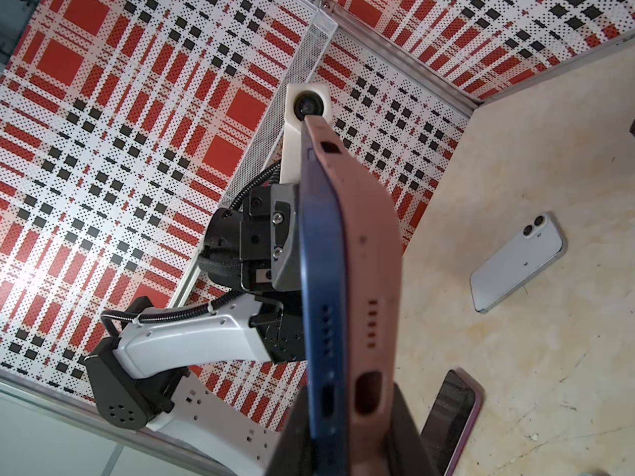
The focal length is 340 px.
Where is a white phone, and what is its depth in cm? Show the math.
Position in the image: (536, 245)
Edge pixels: (471, 294), (559, 228)
Size in pixels = √((559 − 471)² + (294 − 228)²) = 110 px
Real size ≈ 14.6 cm
Distance = focal length × real size ÷ size in pixels = 340 × 14.6 ÷ 110 = 45.1 cm
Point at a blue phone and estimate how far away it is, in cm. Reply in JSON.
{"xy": [334, 446], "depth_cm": 6.2}
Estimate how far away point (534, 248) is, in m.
0.43
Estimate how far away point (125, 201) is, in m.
0.76
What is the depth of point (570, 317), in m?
0.35
